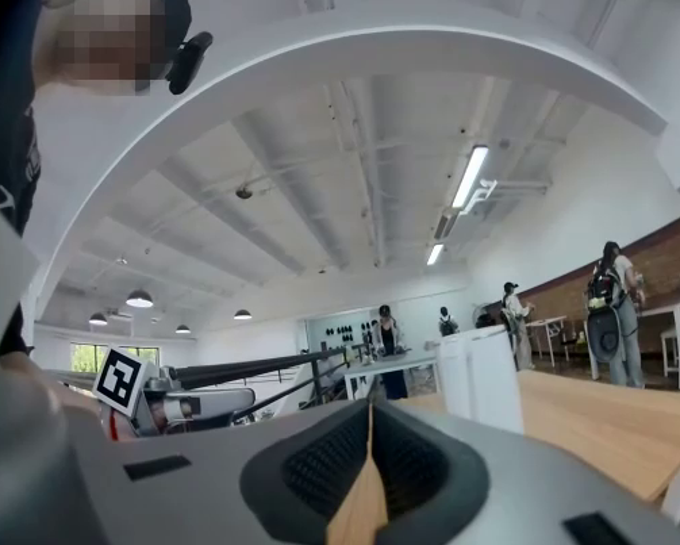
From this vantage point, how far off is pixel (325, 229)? about 4816 mm
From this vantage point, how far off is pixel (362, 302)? about 6412 mm
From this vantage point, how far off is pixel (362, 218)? about 4465 mm
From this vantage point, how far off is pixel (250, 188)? about 3385 mm
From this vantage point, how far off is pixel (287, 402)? about 3969 mm
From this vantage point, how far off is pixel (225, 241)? about 4822 mm
